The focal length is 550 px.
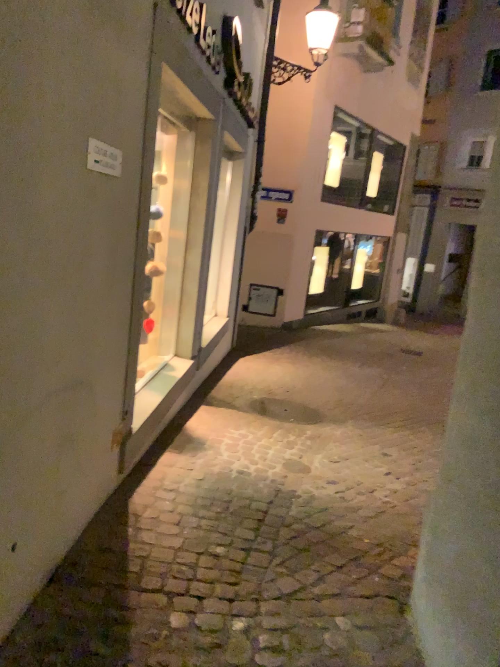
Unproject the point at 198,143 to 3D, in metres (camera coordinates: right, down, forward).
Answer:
(-0.40, -1.41, 4.27)

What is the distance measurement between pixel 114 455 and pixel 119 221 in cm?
117

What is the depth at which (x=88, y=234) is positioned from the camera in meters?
1.97

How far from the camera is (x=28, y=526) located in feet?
5.76

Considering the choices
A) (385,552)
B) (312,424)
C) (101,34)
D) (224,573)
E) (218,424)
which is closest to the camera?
(101,34)

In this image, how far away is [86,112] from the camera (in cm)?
178

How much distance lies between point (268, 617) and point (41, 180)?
1.70m

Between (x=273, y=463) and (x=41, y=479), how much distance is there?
196 centimetres

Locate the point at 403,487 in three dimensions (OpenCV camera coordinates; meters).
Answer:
(0.92, 0.96, 3.30)

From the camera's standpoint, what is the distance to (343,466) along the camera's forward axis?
11.9 feet

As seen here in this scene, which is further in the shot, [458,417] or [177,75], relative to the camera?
[177,75]

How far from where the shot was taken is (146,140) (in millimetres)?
2506

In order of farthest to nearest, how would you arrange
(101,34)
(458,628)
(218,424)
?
(218,424) > (101,34) > (458,628)

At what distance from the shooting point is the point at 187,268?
177 inches

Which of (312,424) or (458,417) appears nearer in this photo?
(458,417)

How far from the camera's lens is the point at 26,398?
1.64 metres

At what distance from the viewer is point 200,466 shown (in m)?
3.32

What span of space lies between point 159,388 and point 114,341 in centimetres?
135

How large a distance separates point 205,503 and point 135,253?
1332 mm

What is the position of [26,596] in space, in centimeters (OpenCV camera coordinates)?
(-74, 90, 184)

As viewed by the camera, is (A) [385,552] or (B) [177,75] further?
(B) [177,75]

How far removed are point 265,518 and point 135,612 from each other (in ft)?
3.18

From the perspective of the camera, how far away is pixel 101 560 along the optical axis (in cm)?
224
